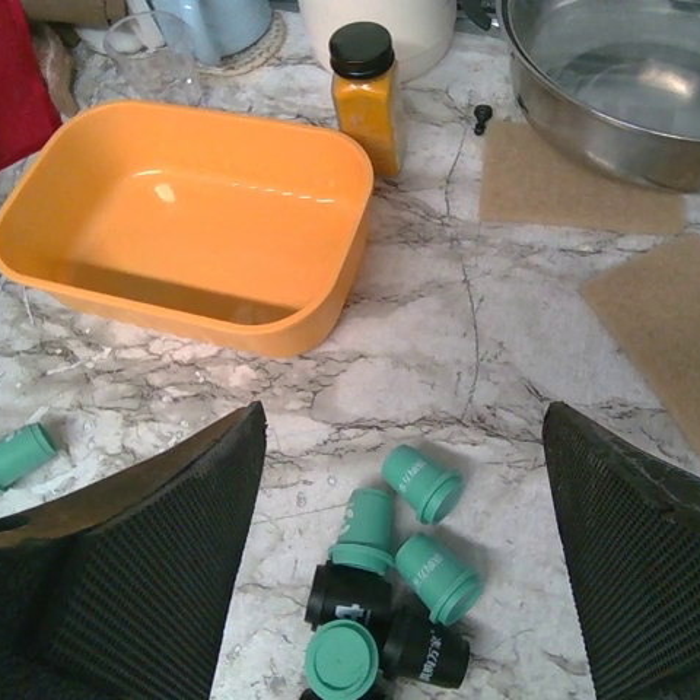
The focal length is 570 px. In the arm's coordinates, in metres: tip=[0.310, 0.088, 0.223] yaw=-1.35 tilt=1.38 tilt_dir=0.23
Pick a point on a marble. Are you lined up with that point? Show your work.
Marble: at (465, 328)
Where the gripper would land if lowered straight down: (426, 549)
Error right in the picture ≈ 0.029 m
Error up in the picture ≈ 0.149 m
Picture right, in the arm's axes = (cos(yaw), sin(yaw)) = (cos(-1.35), sin(-1.35)) = (0.219, -0.976)
Picture up, in the arm's axes = (-sin(yaw), cos(yaw)) = (0.976, 0.219)
Move = error right · picture right + error up · picture up = 0.029 · (0.219, -0.976) + 0.149 · (0.976, 0.219) = (0.152, 0.004) m
Goal = tip + move = (0.310, 0.088) + (0.152, 0.004) = (0.462, 0.092) m
Length of the move = √(0.152² + 0.004²) = 0.152 m
Lined up (within 0.02 m)? 0.152 ≥ 0.02, so no
